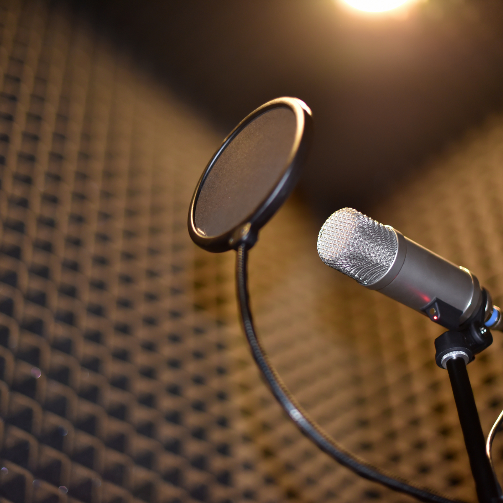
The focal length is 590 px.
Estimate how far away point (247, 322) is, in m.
0.437
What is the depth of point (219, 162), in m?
0.520
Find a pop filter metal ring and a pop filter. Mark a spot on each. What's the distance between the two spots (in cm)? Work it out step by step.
Pop filter metal ring: at (273, 194), depth ≈ 43.2 cm
Pop filter: at (250, 176), depth ≈ 47.1 cm
Offset in the image plane ≈ 2.5 cm
Depth offset = 47.1 − 43.2 = 3.9 cm
Straight-line distance = √(offset in the image plane² + depth offset²) = √(2.5² + 3.9²) = 4.6 cm
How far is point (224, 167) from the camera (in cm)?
51.2
